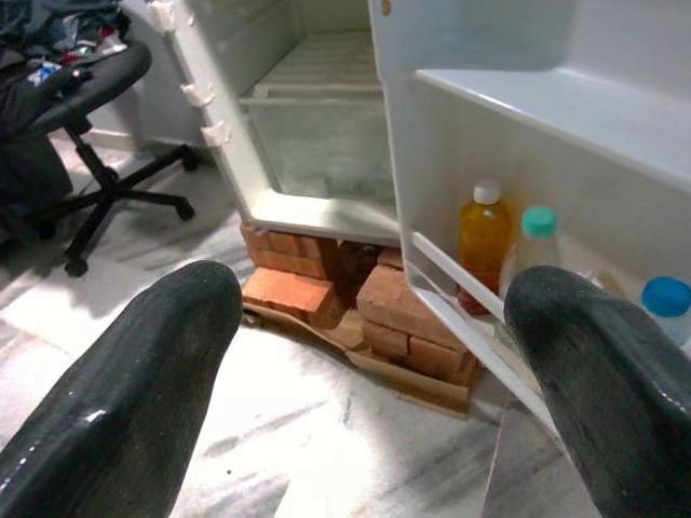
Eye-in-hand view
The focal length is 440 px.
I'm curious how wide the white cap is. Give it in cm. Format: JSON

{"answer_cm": 2.8}

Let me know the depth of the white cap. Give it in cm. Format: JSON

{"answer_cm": 47.9}

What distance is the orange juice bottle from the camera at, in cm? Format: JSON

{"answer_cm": 49.8}

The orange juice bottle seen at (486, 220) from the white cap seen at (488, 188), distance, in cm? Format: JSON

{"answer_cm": 3.9}

